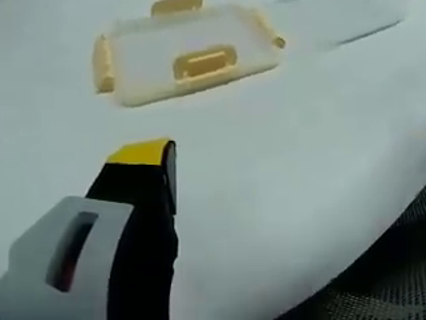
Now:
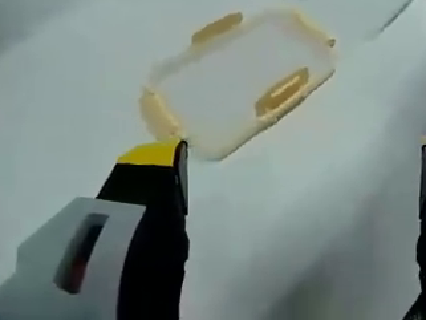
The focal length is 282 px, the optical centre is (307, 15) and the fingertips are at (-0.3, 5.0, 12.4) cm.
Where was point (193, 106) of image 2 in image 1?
[133, 60]
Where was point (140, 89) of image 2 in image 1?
[99, 38]
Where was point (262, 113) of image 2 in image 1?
[179, 77]
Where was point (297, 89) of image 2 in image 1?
[223, 66]
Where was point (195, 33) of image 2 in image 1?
[155, 3]
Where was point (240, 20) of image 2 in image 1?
[200, 4]
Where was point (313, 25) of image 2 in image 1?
[267, 25]
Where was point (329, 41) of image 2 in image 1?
[277, 40]
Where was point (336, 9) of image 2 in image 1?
[302, 19]
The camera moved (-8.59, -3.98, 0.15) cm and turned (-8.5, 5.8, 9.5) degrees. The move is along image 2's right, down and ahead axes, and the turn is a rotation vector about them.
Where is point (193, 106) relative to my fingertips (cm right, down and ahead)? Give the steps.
Same point in image 1: (133, 60)
Lens distortion: too large to triangulate
Depth: about 22.4 cm
Right of the camera: about -10.1 cm
Down from the camera: about 7.9 cm
Offset = (right, down, depth) - fingertips = (-10.1, 7.9, 22.4) - (-0.3, 5.0, 12.4) = (-9.8, 2.9, 10.0) cm
Between the fingers? no
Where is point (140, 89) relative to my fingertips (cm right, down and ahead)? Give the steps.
Same point in image 1: (99, 38)
Lens distortion: too large to triangulate
Depth: about 22.3 cm
Right of the camera: about -15.7 cm
Down from the camera: about 6.9 cm
Offset = (right, down, depth) - fingertips = (-15.7, 6.9, 22.3) - (-0.3, 5.0, 12.4) = (-15.4, 1.9, 9.9) cm
Between the fingers? no
